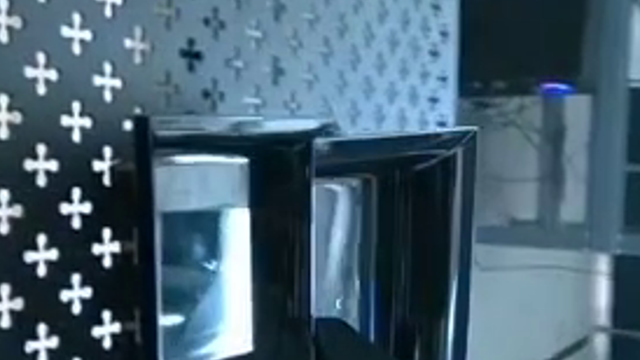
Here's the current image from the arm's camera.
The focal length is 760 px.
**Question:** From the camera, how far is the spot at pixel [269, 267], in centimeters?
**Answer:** 17.5 cm

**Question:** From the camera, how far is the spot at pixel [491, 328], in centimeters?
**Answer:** 305.1 cm

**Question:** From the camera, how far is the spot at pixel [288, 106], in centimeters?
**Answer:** 19.1 cm

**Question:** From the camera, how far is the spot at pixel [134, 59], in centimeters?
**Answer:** 14.4 cm

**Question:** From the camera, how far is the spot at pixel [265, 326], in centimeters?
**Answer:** 17.5 cm

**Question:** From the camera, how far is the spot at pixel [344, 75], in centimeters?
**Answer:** 21.3 cm

